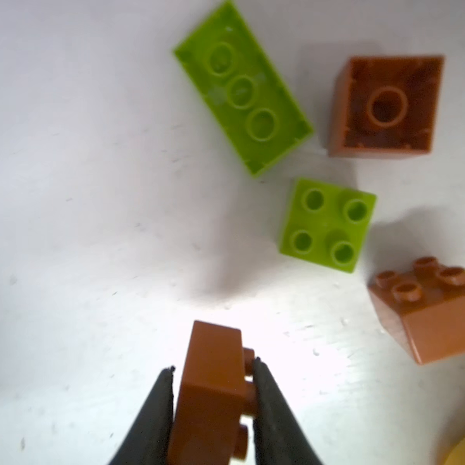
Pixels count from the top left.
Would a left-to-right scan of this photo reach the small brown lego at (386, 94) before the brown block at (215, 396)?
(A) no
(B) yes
(A)
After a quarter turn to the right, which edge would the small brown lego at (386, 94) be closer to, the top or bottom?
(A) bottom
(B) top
(A)
